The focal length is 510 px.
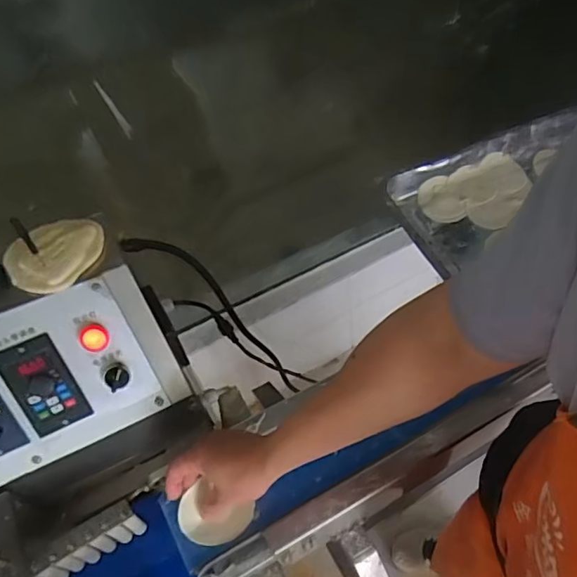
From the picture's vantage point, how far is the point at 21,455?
579 millimetres

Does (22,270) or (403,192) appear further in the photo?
(403,192)

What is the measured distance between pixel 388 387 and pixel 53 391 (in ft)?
1.187

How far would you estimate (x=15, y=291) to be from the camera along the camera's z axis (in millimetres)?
580

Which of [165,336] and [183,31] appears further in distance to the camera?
[183,31]

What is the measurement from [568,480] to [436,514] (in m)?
1.066

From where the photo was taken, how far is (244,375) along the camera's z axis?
1229mm

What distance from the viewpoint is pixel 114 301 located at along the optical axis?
1.973 ft

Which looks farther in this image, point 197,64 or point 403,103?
point 197,64

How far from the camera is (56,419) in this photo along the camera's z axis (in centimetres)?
58.3

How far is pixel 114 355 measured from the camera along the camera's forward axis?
1.967 ft

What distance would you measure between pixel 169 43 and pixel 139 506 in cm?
116.9

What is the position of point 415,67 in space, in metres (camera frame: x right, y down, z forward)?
(0.276, -0.462, 1.113)

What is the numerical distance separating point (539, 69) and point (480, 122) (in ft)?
0.587

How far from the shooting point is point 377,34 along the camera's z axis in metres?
1.021

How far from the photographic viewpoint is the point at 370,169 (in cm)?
142.0

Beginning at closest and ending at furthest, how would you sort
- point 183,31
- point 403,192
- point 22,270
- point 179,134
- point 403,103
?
point 22,270
point 403,192
point 403,103
point 183,31
point 179,134

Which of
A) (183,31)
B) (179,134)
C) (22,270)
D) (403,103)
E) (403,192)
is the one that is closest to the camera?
(22,270)

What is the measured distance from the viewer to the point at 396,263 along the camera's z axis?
4.377ft

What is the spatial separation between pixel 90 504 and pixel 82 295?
29.0 centimetres

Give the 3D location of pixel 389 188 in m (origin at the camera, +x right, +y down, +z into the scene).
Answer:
(0.167, -0.157, 0.827)

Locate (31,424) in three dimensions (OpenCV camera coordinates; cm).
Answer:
(-26.7, 14.8, 57.6)

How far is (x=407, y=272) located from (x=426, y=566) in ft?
2.471
